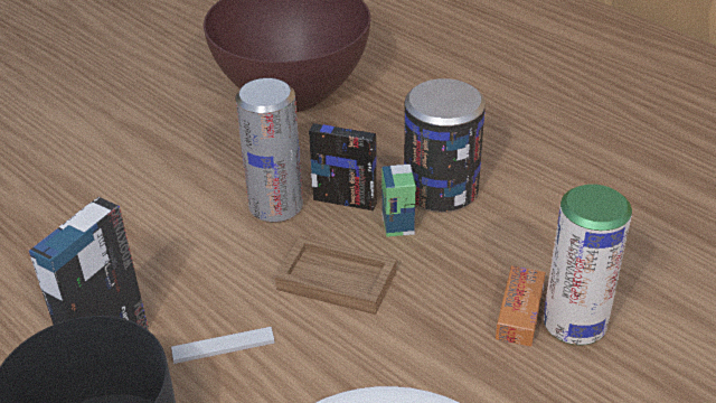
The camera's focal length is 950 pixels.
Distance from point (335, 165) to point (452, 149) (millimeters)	114
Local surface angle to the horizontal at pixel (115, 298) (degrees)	90
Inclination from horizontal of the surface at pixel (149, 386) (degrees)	87
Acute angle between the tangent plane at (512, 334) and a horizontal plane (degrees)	90
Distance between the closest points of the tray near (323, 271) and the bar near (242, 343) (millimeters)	46
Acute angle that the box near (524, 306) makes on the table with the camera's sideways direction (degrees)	74
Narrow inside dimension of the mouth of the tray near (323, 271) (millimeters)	41
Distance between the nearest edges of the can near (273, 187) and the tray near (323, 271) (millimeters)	39
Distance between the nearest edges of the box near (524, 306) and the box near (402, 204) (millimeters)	104
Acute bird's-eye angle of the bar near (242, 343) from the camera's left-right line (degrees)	14
